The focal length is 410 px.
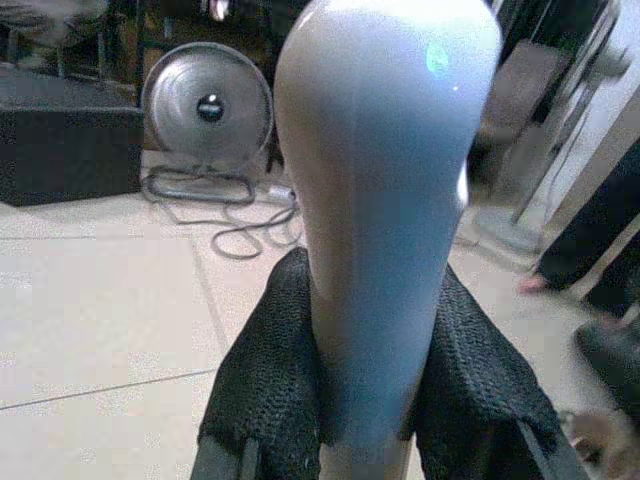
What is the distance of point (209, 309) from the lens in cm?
99.0

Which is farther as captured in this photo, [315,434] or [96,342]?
[96,342]

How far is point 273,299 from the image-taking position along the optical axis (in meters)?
0.072

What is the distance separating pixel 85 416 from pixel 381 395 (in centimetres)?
83.6

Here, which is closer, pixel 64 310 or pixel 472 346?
pixel 472 346

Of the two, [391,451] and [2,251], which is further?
[2,251]

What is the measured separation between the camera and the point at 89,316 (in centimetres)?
88.4

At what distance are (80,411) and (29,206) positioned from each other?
684 mm

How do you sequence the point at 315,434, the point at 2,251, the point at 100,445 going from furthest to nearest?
the point at 2,251
the point at 100,445
the point at 315,434

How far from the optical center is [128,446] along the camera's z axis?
2.292ft

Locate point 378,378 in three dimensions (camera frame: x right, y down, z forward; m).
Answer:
(0.008, 0.021, 0.062)

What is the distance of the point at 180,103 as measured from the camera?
4.157ft

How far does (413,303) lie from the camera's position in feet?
0.184

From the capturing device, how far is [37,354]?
0.787 m

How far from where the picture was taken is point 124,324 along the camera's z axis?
2.920ft

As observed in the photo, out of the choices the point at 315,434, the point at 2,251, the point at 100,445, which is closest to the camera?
the point at 315,434

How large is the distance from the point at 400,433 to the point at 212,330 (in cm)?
92.6

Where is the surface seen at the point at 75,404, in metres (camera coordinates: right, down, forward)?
(-0.447, 0.294, 0.731)

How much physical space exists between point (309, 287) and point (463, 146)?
32mm

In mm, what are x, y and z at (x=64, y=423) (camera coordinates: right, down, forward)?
(-447, 314, 701)

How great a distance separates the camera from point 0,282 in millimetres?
893

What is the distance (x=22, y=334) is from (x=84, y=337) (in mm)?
112
